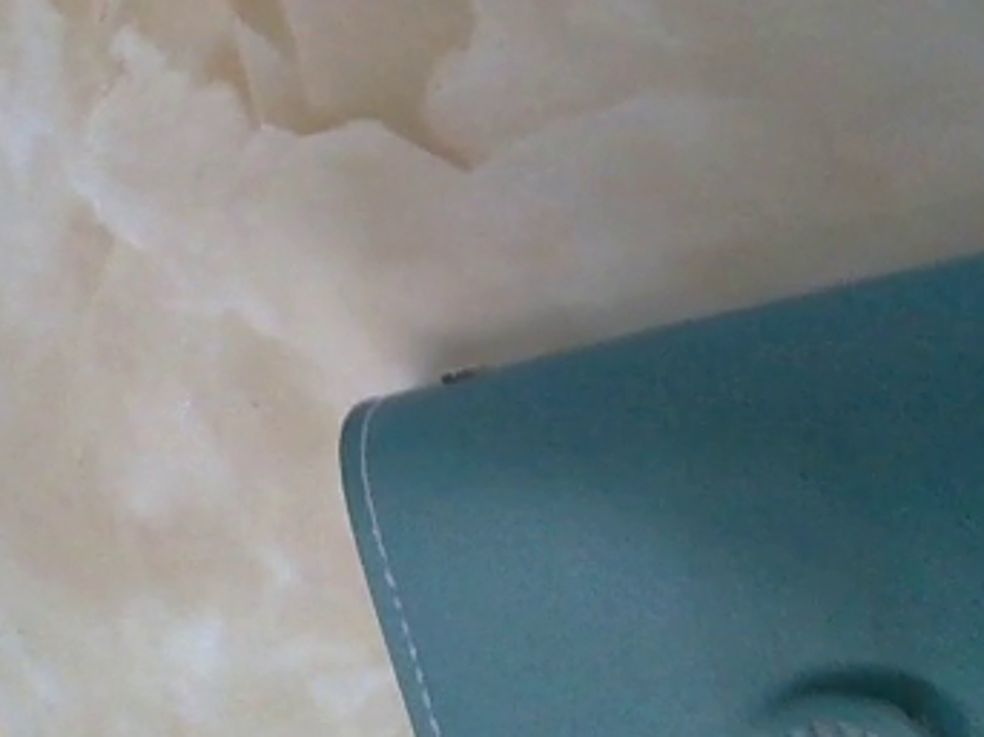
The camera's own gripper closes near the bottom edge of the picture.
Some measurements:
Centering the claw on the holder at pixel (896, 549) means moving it 3.5 cm right and 0.4 cm up.
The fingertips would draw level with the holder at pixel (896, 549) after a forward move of 1.8 cm.
